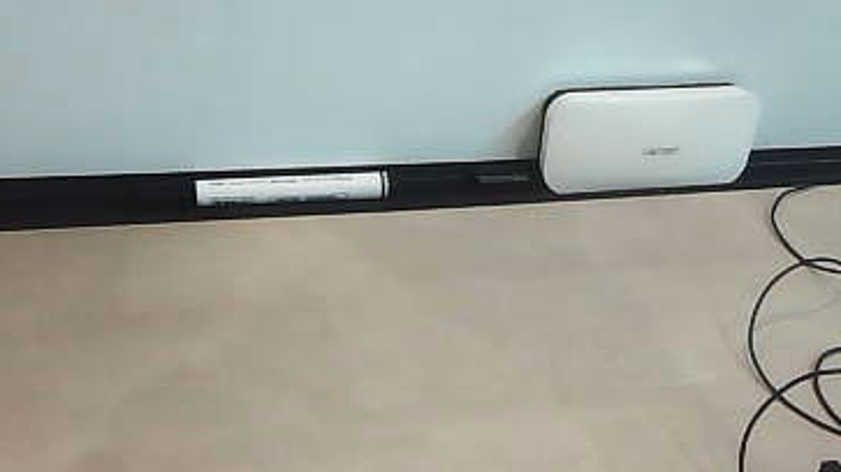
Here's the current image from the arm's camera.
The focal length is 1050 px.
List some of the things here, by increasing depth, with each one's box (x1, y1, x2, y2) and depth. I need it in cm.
- white marker: [195, 171, 389, 206]; 58.9 cm
- white router: [540, 86, 760, 194]; 61.5 cm

